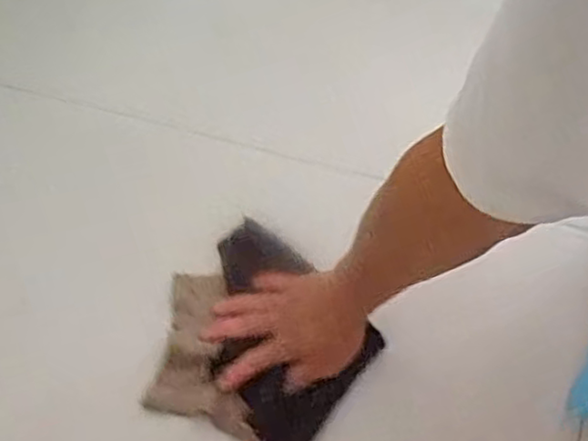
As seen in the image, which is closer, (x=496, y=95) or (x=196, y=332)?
(x=496, y=95)

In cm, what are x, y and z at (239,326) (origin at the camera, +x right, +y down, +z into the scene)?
(-4.8, 9.5, 60.7)

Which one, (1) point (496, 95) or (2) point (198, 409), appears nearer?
(1) point (496, 95)

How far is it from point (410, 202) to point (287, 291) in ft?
0.752

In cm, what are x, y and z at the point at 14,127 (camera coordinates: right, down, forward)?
(-30.0, -10.0, 74.7)

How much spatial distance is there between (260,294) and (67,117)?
30.6 cm

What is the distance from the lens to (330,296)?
592mm

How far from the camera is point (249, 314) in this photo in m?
0.609

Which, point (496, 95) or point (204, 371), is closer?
point (496, 95)

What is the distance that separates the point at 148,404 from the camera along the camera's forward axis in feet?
1.964

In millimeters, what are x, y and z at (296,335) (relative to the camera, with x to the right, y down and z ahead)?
(2, 101, 591)

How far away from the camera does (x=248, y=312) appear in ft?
2.004

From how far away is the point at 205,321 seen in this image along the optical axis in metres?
0.617

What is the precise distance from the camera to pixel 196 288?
0.631 metres

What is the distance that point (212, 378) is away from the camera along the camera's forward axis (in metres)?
0.596

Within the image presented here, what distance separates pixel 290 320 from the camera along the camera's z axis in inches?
23.52

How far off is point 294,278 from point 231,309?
0.063m

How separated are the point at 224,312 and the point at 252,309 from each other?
26mm

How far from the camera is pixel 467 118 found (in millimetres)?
294

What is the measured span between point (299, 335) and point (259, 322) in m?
0.038

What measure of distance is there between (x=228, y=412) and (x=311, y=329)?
99 millimetres
